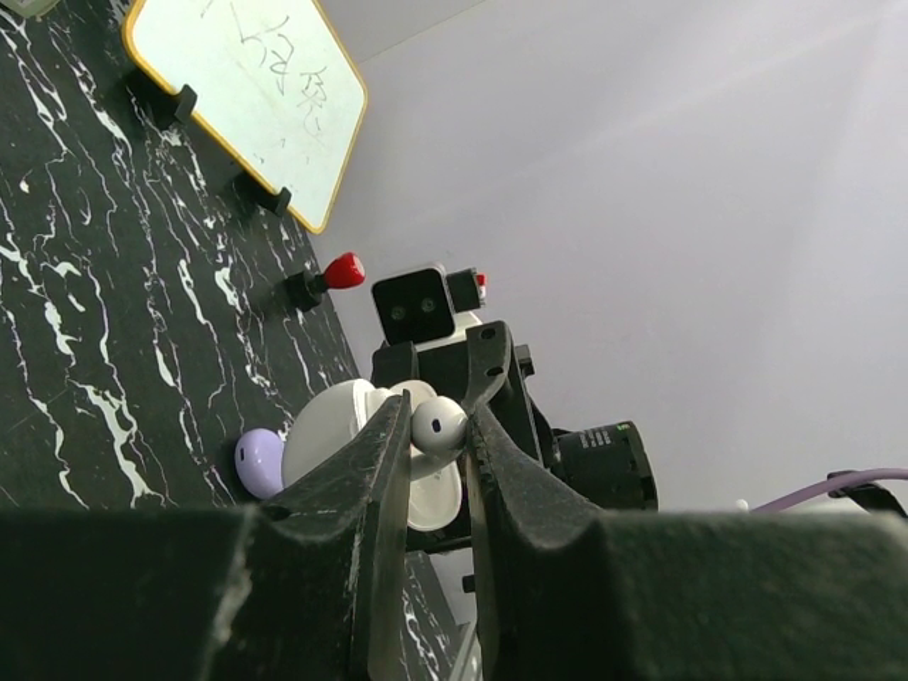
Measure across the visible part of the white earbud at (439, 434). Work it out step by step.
Physical size ≈ 1.9 cm
Edges: (439, 397), (439, 468)
Size in pixels = 468 − 397 = 71 px
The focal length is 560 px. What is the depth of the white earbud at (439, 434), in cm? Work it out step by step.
Distance from the camera = focal length × physical size ÷ size in pixels = 560 × 1.9 ÷ 71 = 15.0 cm
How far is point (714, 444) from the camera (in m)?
0.63
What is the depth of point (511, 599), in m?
0.05
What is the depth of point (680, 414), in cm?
64.1
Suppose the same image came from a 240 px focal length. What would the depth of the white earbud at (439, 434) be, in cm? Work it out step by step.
Distance from the camera = focal length × physical size ÷ size in pixels = 240 × 1.9 ÷ 71 = 6.4 cm
